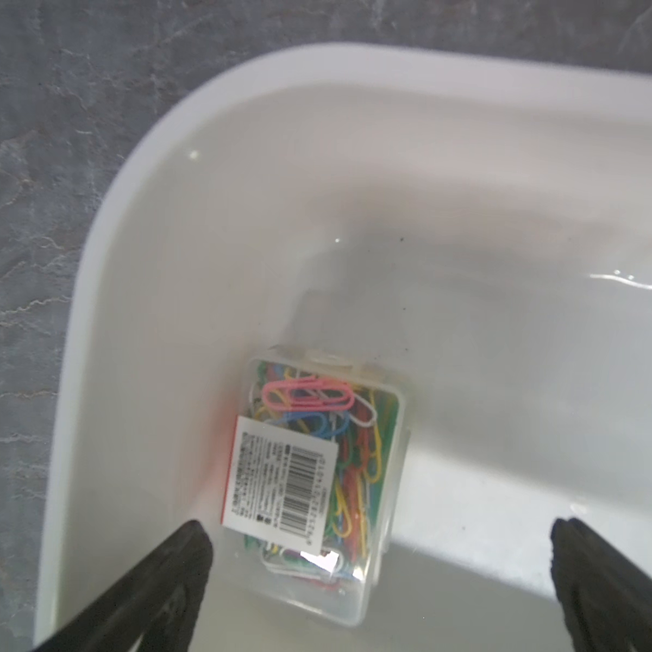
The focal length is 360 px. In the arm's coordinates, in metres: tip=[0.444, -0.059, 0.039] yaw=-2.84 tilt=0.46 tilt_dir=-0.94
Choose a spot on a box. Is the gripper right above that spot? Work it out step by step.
Box: at (98, 282)
Where the gripper would land: (384, 518)
Offset right in the image: about -0.050 m
Offset up in the image: about 0.059 m
Image right, in the arm's axes = (cos(yaw), sin(yaw)) = (cos(-2.84), sin(-2.84)) = (-0.955, -0.297)
Image up, in the arm's axes = (-sin(yaw), cos(yaw)) = (0.297, -0.955)
Move = offset right * image right + offset up * image up = -0.050 * (-0.955, -0.297) + 0.059 * (0.297, -0.955) = (0.065, -0.041) m
Goal = tip + move = (0.444, -0.059) + (0.065, -0.041) = (0.509, -0.100) m
Length of the move = sqrt(0.065^2 + (-0.041)^2) = 0.077 m
Lined up (within 0.02 m)? 0.077 >= 0.02, so no
